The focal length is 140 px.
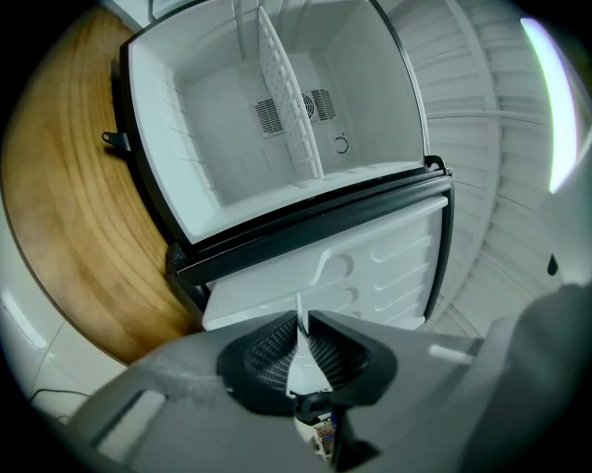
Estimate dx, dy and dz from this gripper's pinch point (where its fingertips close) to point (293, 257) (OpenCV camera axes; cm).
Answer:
(-1.7, -3.5, 4.2)

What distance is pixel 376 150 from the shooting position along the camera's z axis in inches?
11.29

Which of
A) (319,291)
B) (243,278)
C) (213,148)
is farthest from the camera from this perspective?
(213,148)

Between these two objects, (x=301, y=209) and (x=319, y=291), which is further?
(x=319, y=291)

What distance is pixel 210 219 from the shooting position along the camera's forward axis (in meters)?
0.218

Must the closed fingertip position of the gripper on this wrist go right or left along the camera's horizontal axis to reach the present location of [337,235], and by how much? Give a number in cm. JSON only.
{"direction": "right", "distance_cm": 3.2}

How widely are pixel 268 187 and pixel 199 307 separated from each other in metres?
0.311

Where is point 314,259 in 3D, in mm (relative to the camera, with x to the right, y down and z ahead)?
(13, 19, 138)

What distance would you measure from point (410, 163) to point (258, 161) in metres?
0.340

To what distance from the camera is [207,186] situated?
0.819 feet

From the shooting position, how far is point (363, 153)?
13.15 inches

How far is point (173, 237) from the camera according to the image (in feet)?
0.536

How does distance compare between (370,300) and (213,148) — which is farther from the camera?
(213,148)

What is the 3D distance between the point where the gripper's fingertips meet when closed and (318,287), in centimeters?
8.1

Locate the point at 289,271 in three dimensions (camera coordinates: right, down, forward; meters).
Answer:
(-0.013, 0.031, 0.138)

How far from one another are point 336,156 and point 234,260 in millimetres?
374

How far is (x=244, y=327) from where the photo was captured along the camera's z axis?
0.070 metres

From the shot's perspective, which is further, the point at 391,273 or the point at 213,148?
the point at 213,148

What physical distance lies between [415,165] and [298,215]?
0.791 ft

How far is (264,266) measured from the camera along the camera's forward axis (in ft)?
0.505

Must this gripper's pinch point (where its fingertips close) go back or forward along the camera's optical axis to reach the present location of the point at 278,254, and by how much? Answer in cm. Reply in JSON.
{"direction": "forward", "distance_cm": 4.2}

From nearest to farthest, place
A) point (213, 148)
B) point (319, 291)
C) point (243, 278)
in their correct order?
point (243, 278) → point (319, 291) → point (213, 148)

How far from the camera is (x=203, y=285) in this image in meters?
0.149

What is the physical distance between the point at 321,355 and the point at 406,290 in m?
0.251

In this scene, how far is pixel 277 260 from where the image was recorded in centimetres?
15.5

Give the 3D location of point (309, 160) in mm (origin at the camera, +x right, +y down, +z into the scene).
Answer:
(13, -137, 219)
